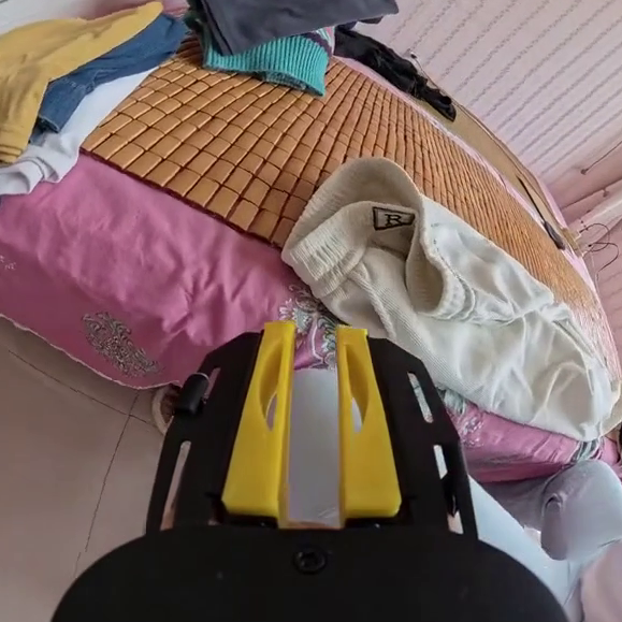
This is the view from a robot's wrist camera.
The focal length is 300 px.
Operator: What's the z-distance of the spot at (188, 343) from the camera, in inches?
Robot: 10.8in
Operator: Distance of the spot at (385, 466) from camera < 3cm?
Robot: no
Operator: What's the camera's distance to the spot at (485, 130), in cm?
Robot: 152.3cm
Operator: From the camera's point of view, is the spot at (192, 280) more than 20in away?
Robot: no
